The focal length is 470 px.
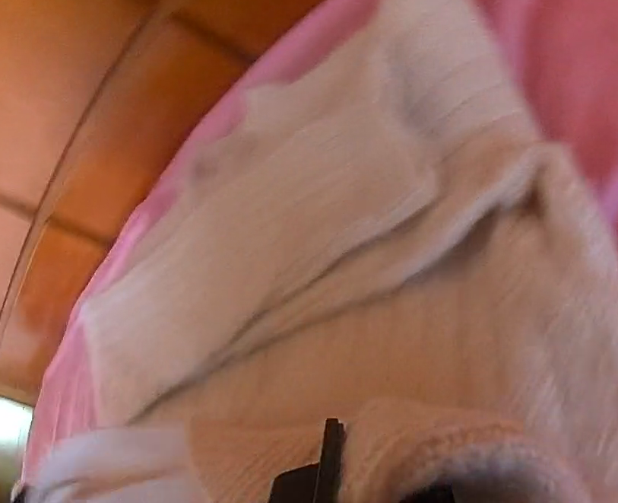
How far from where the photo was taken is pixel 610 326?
4.56 inches

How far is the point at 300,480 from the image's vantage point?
3.54 inches

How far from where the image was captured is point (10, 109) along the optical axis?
464 mm

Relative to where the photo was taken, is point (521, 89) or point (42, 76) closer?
point (521, 89)

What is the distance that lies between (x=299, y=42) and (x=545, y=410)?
34.0 centimetres

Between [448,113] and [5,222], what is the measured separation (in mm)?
663

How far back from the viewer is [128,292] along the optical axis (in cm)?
34.4

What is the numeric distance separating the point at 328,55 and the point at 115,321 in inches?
10.15

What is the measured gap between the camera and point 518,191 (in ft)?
0.51

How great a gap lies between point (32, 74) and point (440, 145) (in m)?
0.47

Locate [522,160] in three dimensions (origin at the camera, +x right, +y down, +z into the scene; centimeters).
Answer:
(7.5, -3.5, 15.4)

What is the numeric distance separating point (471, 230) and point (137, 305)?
24.8cm

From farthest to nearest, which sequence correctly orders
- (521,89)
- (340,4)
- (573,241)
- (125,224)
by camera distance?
(125,224) > (340,4) > (521,89) > (573,241)

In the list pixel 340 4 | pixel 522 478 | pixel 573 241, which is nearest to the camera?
pixel 522 478

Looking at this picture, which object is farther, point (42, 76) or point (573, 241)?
point (42, 76)

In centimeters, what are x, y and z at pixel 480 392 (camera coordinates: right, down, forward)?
(5.6, 4.5, 14.1)

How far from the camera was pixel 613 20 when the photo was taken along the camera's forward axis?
158 mm

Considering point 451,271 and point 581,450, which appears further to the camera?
point 451,271

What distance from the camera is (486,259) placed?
162mm

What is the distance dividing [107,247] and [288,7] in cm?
43.9

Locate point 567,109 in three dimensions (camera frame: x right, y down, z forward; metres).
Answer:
(0.102, -0.062, 0.164)

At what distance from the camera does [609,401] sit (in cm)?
10.6

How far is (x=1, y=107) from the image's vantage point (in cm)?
45.9
